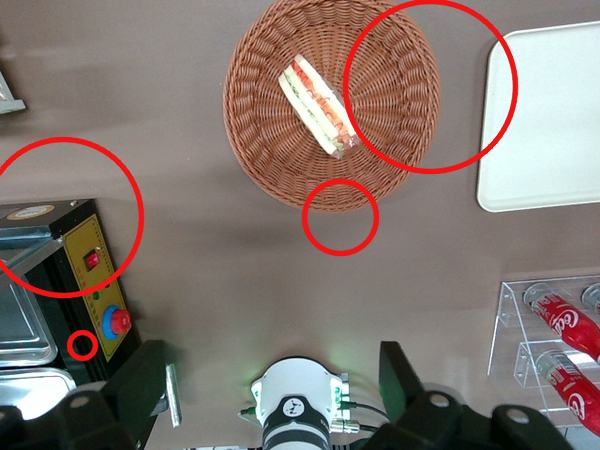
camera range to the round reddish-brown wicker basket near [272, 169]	21.8 inches.
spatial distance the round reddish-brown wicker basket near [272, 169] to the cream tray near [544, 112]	16.4 inches.
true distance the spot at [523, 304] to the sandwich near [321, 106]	21.1 inches.
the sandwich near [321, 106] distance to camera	17.7 inches.
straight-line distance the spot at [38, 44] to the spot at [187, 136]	9.1 inches.
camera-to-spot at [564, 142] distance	22.0 inches.
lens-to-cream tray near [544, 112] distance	21.3 inches.
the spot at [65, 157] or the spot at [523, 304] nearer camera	The spot at [65, 157].
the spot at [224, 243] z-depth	25.0 inches.
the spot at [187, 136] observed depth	22.1 inches.
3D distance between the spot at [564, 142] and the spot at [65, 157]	30.9 inches.
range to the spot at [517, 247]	25.0 inches.
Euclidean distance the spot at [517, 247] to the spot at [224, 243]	20.3 inches.
